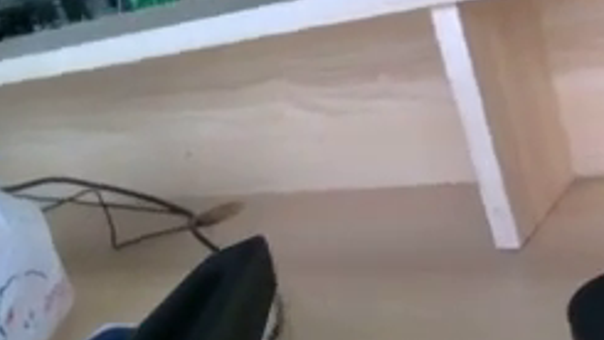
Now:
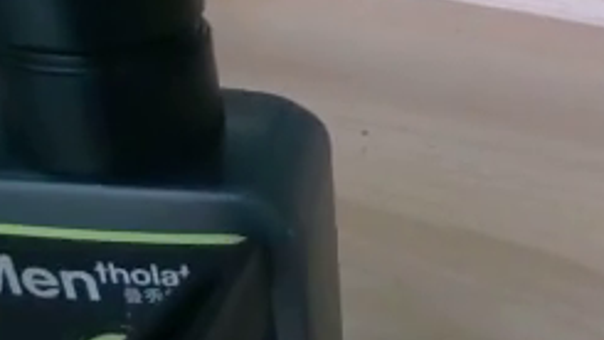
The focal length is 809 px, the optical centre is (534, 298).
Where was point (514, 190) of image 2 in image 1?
out of view
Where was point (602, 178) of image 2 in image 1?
out of view
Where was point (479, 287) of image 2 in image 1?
out of view
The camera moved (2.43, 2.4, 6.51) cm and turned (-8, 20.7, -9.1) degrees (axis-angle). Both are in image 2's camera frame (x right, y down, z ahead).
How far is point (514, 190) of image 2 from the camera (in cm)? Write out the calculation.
Same point in image 1: out of view, so can't triangulate
Depth by eye ≈ 31.2 cm
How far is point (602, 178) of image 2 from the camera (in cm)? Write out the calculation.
Same point in image 1: out of view, so can't triangulate
Depth by eye ≈ 32.6 cm
